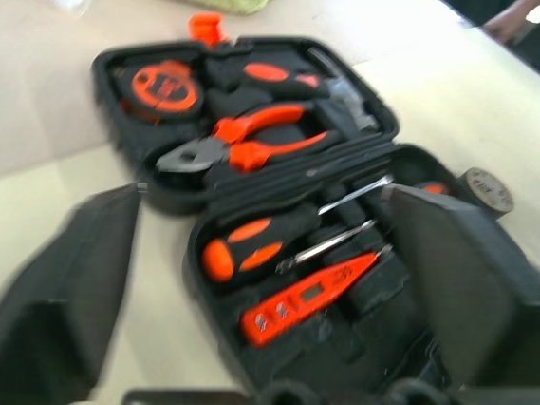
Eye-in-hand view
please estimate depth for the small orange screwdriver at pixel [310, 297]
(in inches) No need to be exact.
about 8 inches
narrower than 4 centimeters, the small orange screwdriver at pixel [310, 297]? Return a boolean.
true
